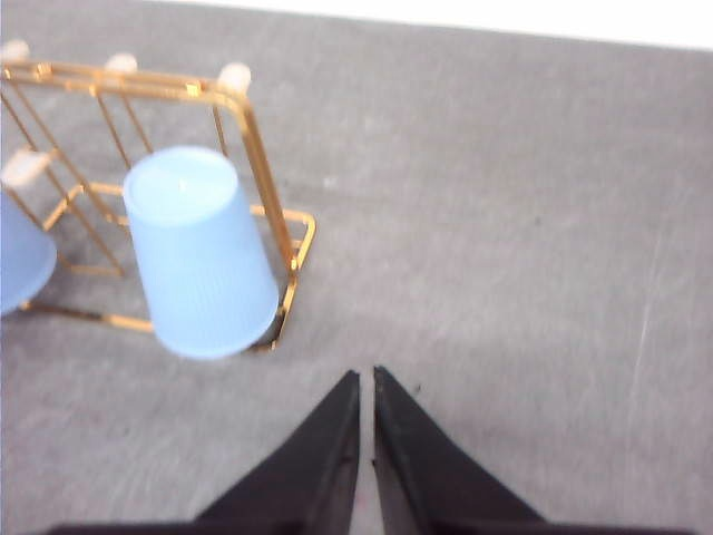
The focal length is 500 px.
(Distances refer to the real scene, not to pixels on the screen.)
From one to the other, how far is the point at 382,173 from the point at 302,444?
400mm

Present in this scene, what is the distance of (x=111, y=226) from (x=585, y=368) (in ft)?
1.305

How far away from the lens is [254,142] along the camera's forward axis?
282mm

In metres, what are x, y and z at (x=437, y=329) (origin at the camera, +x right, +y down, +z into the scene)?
(0.052, 0.046, 0.370)

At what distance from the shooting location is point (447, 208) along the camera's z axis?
1.441ft

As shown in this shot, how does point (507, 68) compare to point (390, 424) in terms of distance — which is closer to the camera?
point (390, 424)

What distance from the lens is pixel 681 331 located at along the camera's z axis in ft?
1.187

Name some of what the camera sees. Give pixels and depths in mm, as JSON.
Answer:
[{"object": "rack", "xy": [262, 167], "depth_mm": 296}]

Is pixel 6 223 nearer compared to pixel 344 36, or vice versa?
pixel 6 223

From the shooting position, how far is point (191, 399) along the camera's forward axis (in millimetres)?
346

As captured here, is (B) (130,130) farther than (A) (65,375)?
Yes

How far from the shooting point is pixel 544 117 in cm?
50.4

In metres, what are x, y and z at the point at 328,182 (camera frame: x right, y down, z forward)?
(-0.035, -0.077, 0.463)

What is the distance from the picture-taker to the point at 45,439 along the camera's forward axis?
1.095 ft

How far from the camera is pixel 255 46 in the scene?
599 millimetres

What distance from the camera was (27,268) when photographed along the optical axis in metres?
0.347

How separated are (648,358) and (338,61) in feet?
1.427

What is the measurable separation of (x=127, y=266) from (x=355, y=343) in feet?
0.664
